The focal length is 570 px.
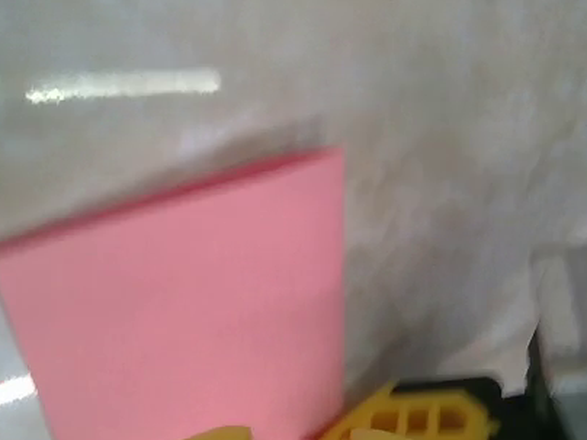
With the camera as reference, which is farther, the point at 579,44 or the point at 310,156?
the point at 579,44

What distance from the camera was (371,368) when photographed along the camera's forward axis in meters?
0.216

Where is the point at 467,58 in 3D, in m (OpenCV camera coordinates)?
(0.063, -0.058, 0.208)

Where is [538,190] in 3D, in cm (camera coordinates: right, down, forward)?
(11.6, -1.4, 26.9)

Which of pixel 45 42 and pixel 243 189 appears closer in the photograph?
pixel 45 42

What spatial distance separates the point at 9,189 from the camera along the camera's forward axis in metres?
0.116

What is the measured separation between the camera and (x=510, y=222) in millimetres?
259

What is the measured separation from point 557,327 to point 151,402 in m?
0.103

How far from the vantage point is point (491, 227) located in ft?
0.817

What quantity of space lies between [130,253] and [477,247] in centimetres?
16.0

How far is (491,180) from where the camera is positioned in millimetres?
239

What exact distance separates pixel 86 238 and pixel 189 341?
43 mm

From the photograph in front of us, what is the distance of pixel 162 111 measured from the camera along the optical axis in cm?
13.5

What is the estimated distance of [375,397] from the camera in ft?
0.643

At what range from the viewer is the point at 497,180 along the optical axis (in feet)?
0.797

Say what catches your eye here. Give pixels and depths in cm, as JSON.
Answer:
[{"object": "paper", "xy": [191, 299], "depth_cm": 15.2}]

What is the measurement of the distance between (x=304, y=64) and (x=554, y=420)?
0.126 metres

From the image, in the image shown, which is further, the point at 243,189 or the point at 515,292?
the point at 515,292
